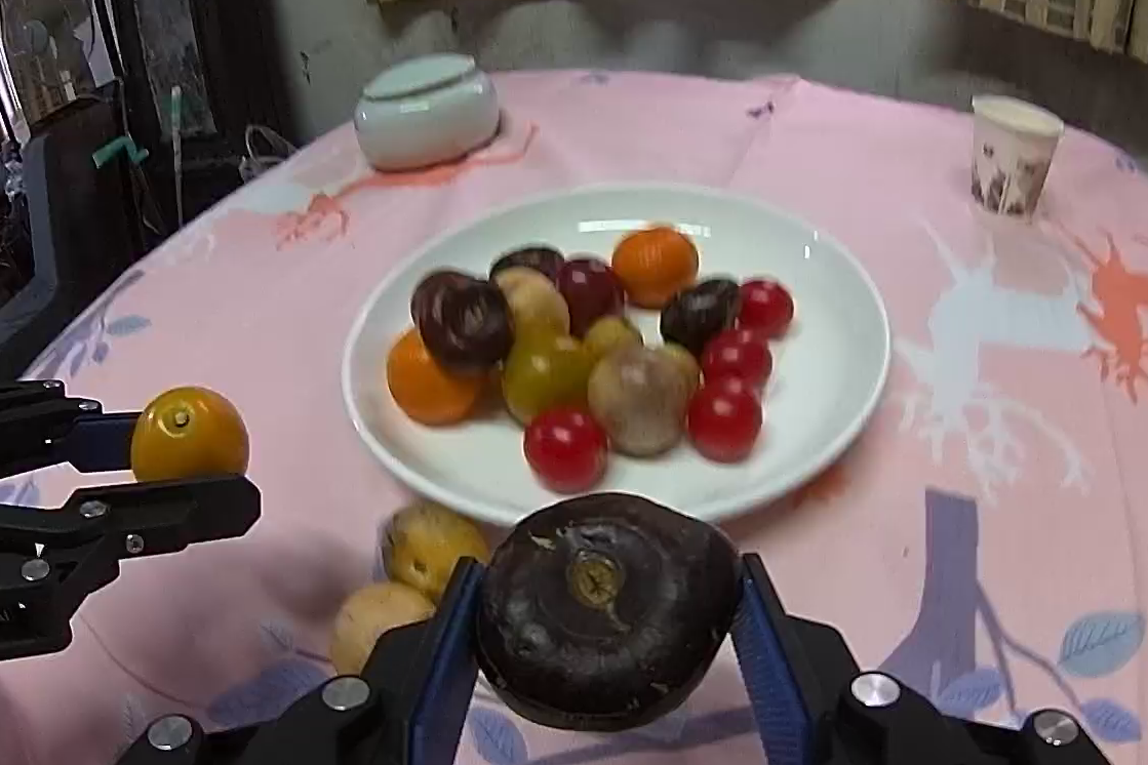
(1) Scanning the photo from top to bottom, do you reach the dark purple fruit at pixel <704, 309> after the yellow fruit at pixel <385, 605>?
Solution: no
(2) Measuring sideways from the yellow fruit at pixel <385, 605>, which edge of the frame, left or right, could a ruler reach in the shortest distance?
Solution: left
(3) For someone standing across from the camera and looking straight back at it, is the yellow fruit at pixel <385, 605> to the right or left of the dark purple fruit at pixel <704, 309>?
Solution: right
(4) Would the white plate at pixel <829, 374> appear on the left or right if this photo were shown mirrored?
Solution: left
